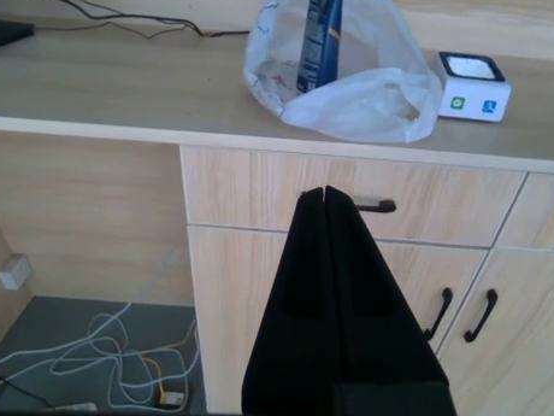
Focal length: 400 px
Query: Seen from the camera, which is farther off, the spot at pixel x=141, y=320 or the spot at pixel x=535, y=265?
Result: The spot at pixel x=141, y=320
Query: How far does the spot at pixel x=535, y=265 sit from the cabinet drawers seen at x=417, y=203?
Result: 0.228 m
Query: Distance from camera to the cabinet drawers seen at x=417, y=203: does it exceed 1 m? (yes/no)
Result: No
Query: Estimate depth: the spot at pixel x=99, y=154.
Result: 1.081 m
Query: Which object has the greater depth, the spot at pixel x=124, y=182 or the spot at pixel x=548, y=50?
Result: The spot at pixel x=124, y=182
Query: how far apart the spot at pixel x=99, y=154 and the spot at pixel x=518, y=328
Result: 1.037 m
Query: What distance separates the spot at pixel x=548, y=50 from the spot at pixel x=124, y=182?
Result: 1.086 m
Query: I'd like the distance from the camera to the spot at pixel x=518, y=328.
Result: 0.663 m
